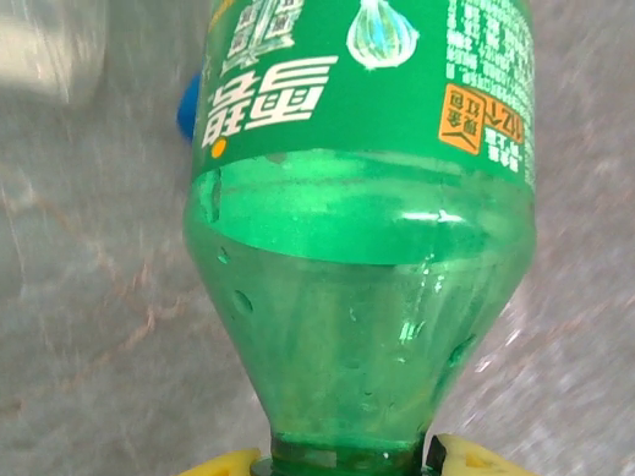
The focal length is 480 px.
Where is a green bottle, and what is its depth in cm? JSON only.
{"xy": [361, 207], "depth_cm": 6.4}
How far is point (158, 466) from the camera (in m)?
0.18
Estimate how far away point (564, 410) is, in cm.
25.6
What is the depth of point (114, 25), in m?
0.23
